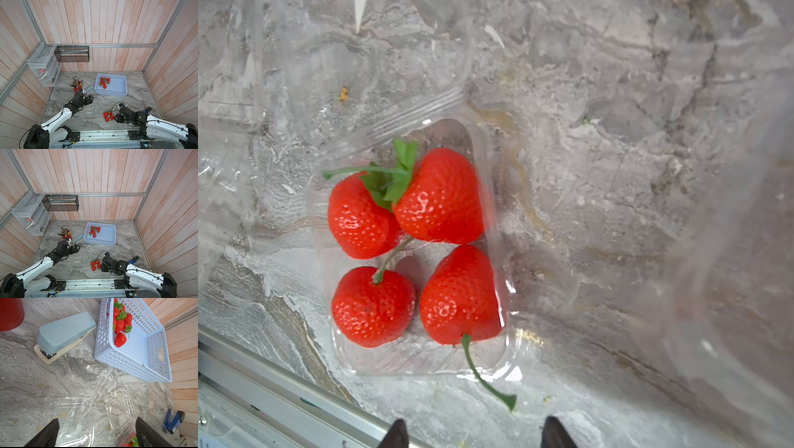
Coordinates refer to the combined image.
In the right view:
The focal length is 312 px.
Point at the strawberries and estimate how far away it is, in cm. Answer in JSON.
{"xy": [441, 195], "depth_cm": 12.2}
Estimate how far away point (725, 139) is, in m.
0.11
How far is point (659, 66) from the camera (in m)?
0.12
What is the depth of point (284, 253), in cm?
22.0
